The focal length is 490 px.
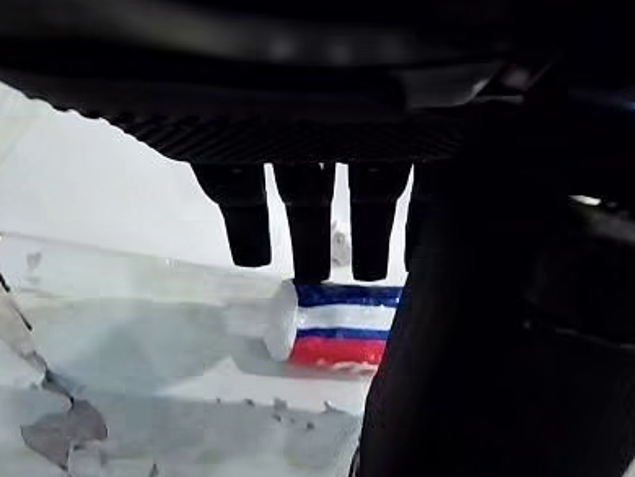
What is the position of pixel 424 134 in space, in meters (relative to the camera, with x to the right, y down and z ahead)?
(0.014, -0.013, 0.066)

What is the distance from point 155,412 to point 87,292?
0.063m

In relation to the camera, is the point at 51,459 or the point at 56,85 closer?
the point at 56,85

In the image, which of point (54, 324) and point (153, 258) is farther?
point (153, 258)

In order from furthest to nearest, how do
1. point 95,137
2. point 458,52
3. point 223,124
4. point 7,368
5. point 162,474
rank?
point 95,137
point 162,474
point 7,368
point 223,124
point 458,52

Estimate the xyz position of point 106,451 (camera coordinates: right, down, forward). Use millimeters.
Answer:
(-94, 96, 224)

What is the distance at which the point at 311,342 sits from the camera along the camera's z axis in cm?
20.2

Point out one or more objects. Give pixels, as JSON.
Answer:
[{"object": "tube", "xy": [336, 331]}]

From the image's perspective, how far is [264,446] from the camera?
226 mm

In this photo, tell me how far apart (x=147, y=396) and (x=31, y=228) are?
0.109 m

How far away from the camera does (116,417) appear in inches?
8.24

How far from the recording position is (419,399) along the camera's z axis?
0.053 m

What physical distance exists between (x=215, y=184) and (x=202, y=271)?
0.436 feet

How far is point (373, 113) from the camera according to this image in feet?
0.191

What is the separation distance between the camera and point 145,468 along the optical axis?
23.4cm

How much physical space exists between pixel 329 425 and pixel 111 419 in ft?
0.298

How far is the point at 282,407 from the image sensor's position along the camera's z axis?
207mm

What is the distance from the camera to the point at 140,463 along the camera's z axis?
0.758 ft
